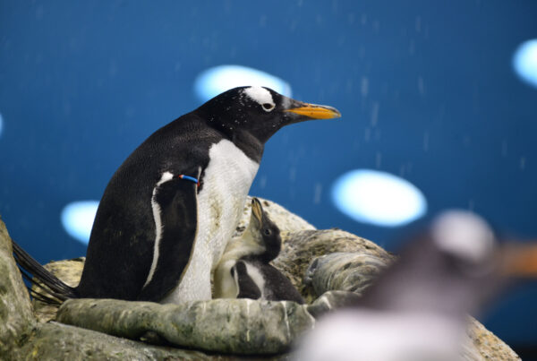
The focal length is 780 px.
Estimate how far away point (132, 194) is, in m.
1.414
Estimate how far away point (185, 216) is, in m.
1.386
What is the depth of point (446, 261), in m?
0.748
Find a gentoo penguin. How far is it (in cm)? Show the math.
Pixel: (183, 199)
Edge pixels: (99, 296), (274, 91)
Span in pixels = sqrt((274 - 99)^2 + (296 - 91)^2) = 270 px
Physical span: about 49.7 cm
Depth = focal length * physical span / span in pixels = 780 * 49.7 / 270 = 143.6 cm
